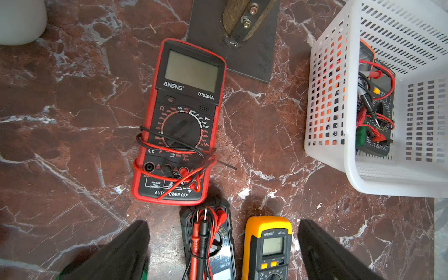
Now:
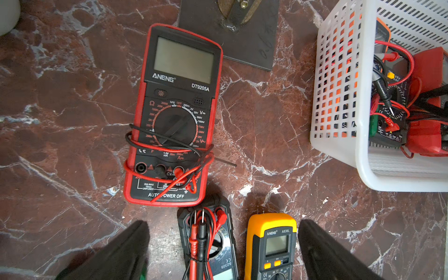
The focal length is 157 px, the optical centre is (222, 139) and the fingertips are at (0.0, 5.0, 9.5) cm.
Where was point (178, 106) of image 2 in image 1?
[186, 112]
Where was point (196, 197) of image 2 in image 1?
[199, 197]
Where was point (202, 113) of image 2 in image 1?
[207, 119]
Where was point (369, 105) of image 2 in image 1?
[355, 116]
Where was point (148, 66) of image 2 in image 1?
[160, 75]
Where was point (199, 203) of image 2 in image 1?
[201, 203]
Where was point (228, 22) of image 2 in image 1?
[231, 39]
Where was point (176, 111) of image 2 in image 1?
[183, 116]
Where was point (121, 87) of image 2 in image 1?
[133, 93]
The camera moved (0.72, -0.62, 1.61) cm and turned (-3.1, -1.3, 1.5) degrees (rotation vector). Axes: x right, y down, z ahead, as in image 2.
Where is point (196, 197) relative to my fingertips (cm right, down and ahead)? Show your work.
Match in image 1: (199, 197)
Lens distortion: small
Corrected for the turn = (199, 197) rotated by (3.1, 1.3, -1.5) degrees = (204, 188)
Disparity in y = 188 − 197 = -9 px, too small to triangulate
Depth ≈ 17.8 cm
Right of the camera ≈ -2.9 cm
Down from the camera ≈ 6.2 cm
Offset = (right, down, depth) − fingertips = (-2.9, 6.2, 17.8) − (0.0, 5.0, 9.5) = (-2.9, 1.2, 8.3) cm
Between the fingers? no
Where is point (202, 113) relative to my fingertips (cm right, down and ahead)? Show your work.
Match in image 1: (207, 119)
Lens distortion: small
Corrected for the turn = (207, 119) rotated by (3.1, 1.3, -1.5) degrees = (210, 111)
Disparity in x = 210 − 202 = 8 px, too small to triangulate
Depth ≈ 18.2 cm
Right of the camera ≈ -2.3 cm
Down from the camera ≈ -2.7 cm
Offset = (right, down, depth) − fingertips = (-2.3, -2.7, 18.2) − (0.0, 5.0, 9.5) = (-2.3, -7.7, 8.7) cm
Between the fingers? no
